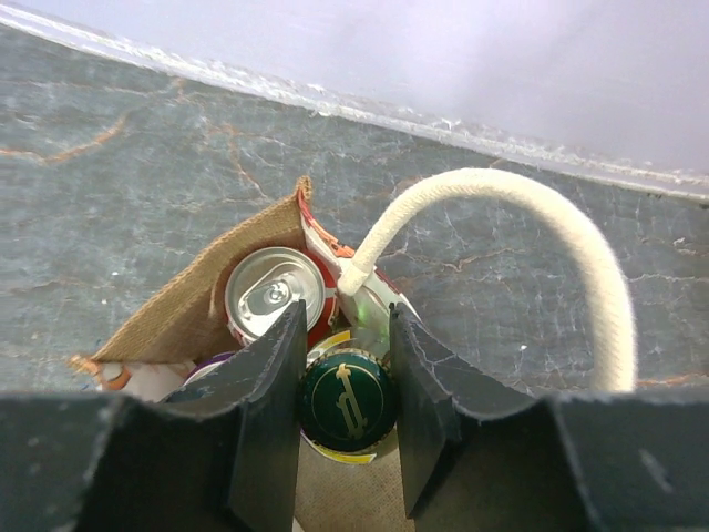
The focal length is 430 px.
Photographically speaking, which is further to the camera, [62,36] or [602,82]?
[62,36]

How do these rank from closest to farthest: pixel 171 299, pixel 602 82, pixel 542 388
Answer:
pixel 171 299 < pixel 602 82 < pixel 542 388

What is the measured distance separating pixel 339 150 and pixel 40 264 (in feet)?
0.88

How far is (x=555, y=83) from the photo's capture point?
31.1 cm

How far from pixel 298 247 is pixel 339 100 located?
183mm

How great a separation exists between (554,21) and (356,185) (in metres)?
0.18

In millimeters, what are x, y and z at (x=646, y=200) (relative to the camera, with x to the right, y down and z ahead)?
(256, -59, 376)

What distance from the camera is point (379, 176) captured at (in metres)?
0.38

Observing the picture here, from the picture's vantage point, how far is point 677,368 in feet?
1.11

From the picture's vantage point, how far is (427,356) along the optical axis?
0.323 feet

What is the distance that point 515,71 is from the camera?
309 mm

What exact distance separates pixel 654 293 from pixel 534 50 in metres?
0.22

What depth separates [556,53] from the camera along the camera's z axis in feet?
0.95

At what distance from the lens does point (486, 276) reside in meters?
0.35

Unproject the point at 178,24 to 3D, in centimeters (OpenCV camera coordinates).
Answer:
(-14.7, -20.3, 35.8)

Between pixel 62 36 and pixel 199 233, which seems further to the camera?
pixel 62 36

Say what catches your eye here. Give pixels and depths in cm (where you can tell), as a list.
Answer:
- silver-topped can (275, 294): 23.2 cm
- green bottle (347, 400)

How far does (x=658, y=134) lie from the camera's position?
333 mm
